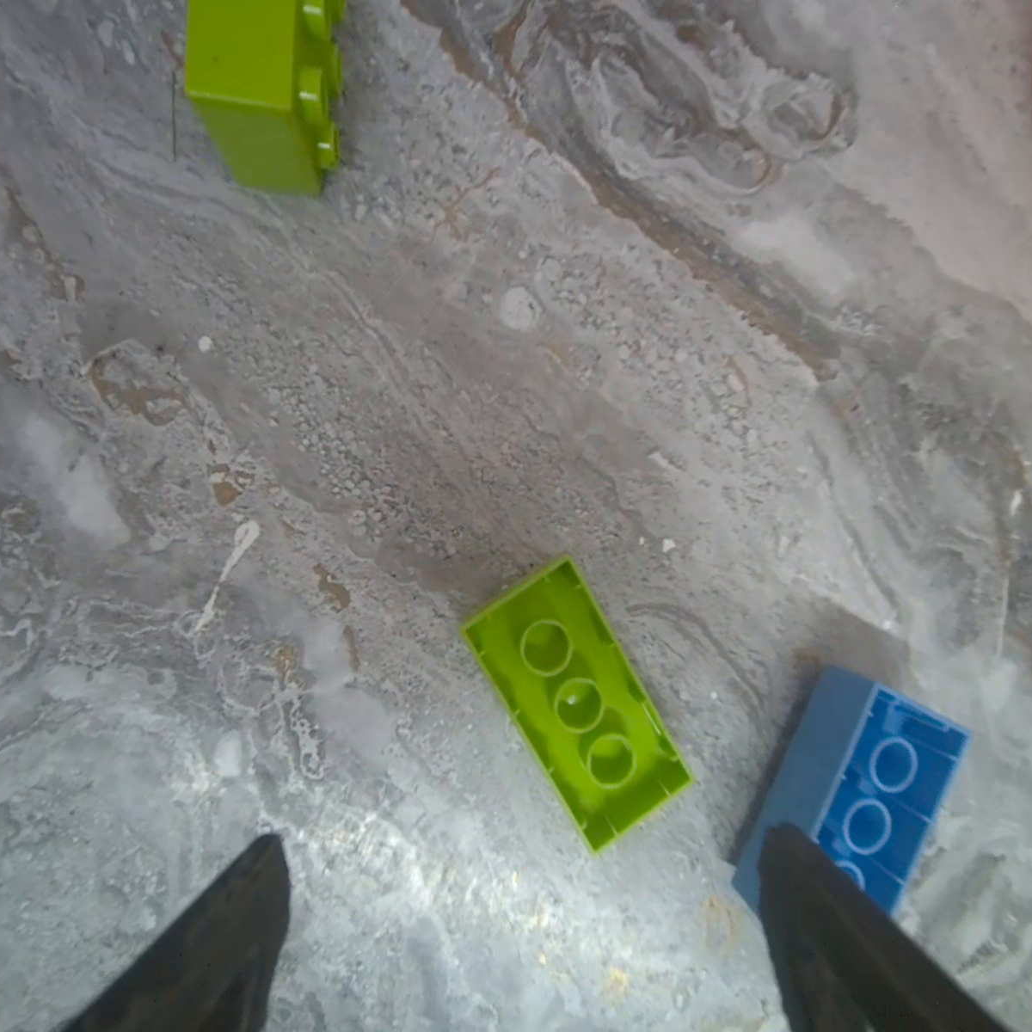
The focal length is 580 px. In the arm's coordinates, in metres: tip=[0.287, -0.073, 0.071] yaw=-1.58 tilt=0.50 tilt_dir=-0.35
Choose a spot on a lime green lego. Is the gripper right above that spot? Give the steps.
Lime green lego: pixel (549, 654)
Spot straight below the gripper: (487, 731)
Gap right in the picture ≈ 0.014 m
Gap up in the picture ≈ 0.020 m
Picture right, in the arm's axes = (cos(yaw), sin(yaw)) = (cos(-1.58), sin(-1.58)) = (-0.009, -1.000)
Picture up, in the arm's axes = (-sin(yaw), cos(yaw)) = (1.000, -0.009)
Move = gap right · picture right + gap up · picture up = 0.014 · (-0.009, -1.000) + 0.020 · (1.000, -0.009) = (0.020, -0.014) m
Target = tip + move = (0.287, -0.073) + (0.020, -0.014) = (0.307, -0.087) m
Length of the move = √(0.020² + (-0.014)²) = 0.024 m
Lined up (within 0.02 m)? 0.024 ≥ 0.02, so no
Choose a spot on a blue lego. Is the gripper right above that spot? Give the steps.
Blue lego: pixel (870, 761)
Spot straight below the gripper: (487, 731)
Gap right in the picture ≈ 0.094 m
Gap up in the picture ≈ -0.005 m
Picture right, in the arm's axes = (cos(yaw), sin(yaw)) = (cos(-1.58), sin(-1.58)) = (-0.009, -1.000)
Picture up, in the arm's axes = (-sin(yaw), cos(yaw)) = (1.000, -0.009)
Move = gap right · picture right + gap up · picture up = 0.094 · (-0.009, -1.000) + (-0.005) · (1.000, -0.009) = (-0.006, -0.094) m
Target = tip + move = (0.287, -0.073) + (-0.006, -0.094) = (0.281, -0.167) m
Length of the move = √((-0.006)² + (-0.094)²) = 0.094 m
Lined up (within 0.02 m)? 0.094 ≥ 0.02, so no
